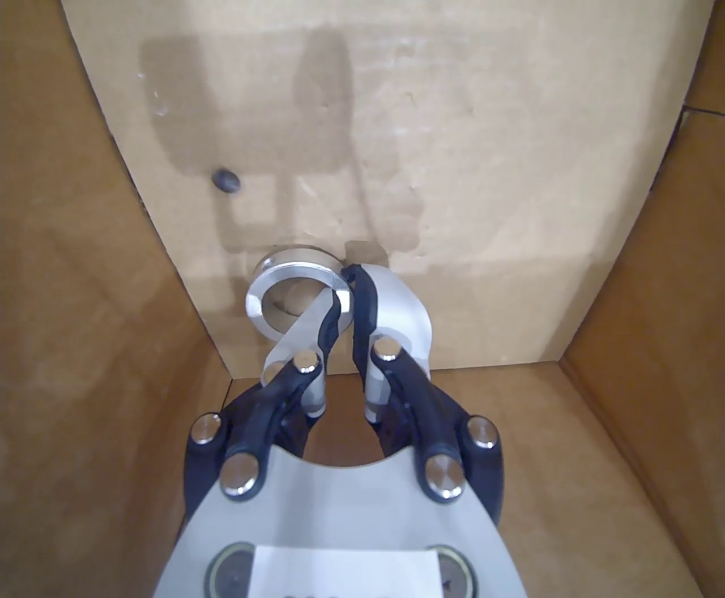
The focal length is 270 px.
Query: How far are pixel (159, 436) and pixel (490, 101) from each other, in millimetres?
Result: 181 mm
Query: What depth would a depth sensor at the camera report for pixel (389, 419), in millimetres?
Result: 81 mm
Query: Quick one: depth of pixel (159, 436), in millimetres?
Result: 111 mm
